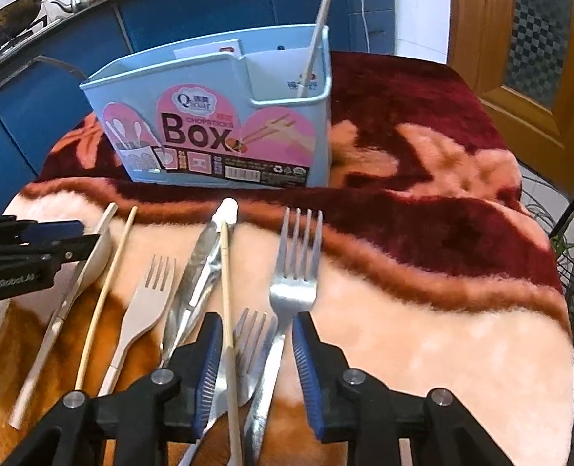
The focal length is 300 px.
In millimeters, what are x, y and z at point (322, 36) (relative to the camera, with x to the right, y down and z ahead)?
(26, -128, 165)

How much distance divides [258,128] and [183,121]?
0.173 feet

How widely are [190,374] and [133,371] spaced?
0.09 meters

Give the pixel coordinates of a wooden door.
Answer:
[537, 4]

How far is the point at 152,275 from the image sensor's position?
0.18 meters

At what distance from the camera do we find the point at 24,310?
0.17 meters

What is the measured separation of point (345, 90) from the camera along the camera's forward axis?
31.5 centimetres

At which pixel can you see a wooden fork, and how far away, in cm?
(147, 311), 16.4 cm

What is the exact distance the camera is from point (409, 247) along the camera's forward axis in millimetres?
177

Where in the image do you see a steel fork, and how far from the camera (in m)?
[296, 276], 0.170 m

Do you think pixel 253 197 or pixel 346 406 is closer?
pixel 346 406

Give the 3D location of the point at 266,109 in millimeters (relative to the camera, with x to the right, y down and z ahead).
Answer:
(-11, -76, 173)

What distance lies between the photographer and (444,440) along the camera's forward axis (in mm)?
52

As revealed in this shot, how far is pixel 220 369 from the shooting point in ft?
0.46

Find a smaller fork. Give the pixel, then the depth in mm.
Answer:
[251, 336], 151 mm

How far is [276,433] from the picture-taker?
11.9 cm

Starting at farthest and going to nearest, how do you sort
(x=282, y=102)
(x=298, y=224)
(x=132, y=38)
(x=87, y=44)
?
(x=132, y=38) > (x=87, y=44) > (x=298, y=224) > (x=282, y=102)

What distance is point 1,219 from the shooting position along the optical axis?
0.15 metres

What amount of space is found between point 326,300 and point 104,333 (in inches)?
5.49

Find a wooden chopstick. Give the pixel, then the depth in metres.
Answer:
(227, 296), 0.164 metres

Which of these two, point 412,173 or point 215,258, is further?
point 412,173

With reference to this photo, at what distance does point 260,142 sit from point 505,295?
0.19m
